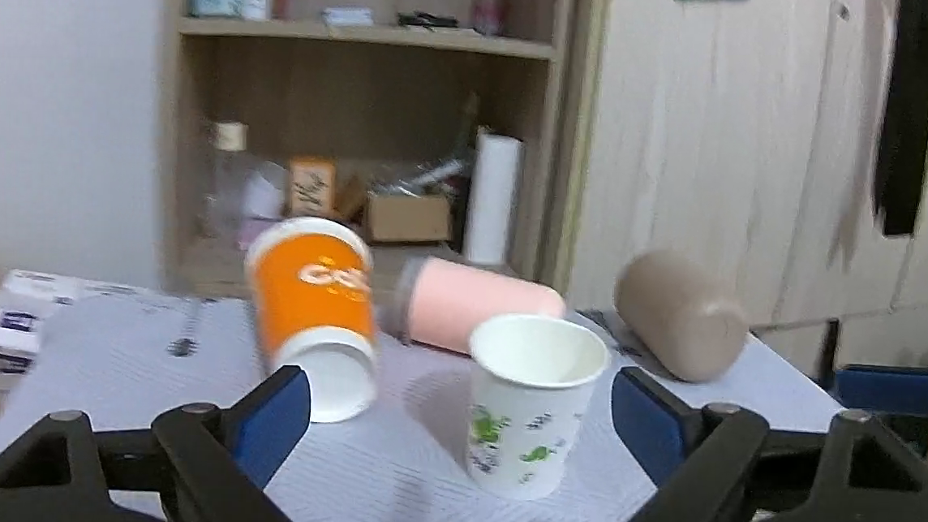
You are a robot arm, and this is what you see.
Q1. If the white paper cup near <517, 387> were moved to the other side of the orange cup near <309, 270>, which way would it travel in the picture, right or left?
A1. left

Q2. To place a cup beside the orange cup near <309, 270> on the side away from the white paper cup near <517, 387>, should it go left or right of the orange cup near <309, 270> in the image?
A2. left

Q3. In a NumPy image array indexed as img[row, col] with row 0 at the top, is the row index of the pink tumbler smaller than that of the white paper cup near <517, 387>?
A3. yes

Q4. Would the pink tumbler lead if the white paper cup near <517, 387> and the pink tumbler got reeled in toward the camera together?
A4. no

